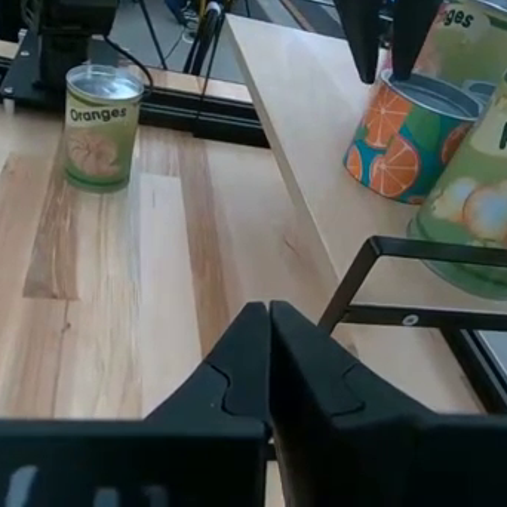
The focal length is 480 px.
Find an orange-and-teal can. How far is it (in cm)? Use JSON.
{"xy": [415, 122], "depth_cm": 26.6}
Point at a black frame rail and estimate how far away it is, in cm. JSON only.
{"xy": [458, 323], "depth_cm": 22.6}
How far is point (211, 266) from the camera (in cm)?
42.5
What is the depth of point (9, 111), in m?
0.532
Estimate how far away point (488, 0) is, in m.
0.328
